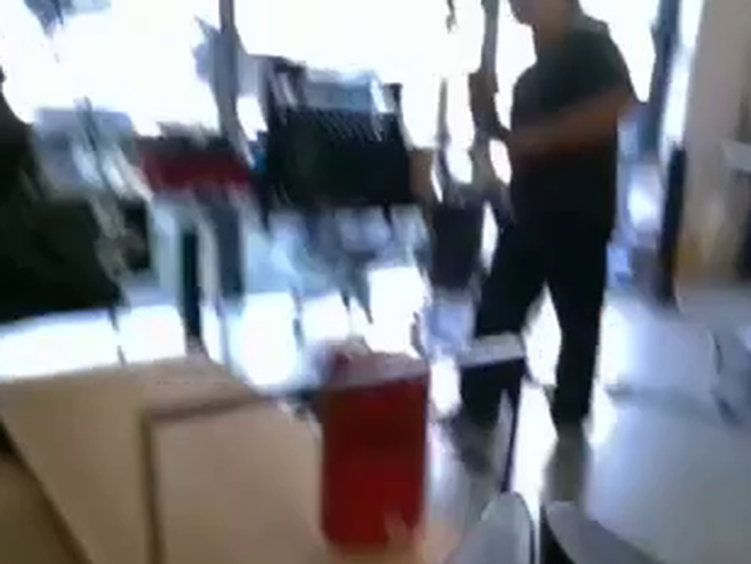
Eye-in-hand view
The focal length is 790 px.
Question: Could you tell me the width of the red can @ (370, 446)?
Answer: About 0.06 m.

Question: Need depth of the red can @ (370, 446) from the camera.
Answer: About 0.43 m.

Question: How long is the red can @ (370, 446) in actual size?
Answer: About 0.12 m.

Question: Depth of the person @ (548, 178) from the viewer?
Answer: About 2.29 m.

